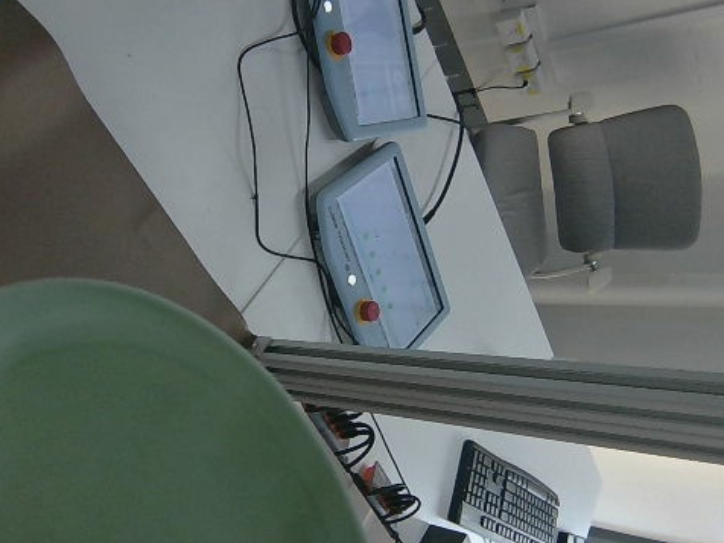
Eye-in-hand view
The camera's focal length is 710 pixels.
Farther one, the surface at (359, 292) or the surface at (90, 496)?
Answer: Probably the surface at (359, 292).
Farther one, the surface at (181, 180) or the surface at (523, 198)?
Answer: Probably the surface at (523, 198).
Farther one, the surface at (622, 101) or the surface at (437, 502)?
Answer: Probably the surface at (622, 101).
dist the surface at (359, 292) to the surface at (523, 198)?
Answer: Just about 139.8 cm.
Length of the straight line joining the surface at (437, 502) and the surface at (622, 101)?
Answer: That's roughly 177.3 cm.
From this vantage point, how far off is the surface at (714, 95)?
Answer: The depth is 230.0 cm.
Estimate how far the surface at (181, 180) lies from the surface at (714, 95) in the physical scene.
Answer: Estimated: 207.5 cm.
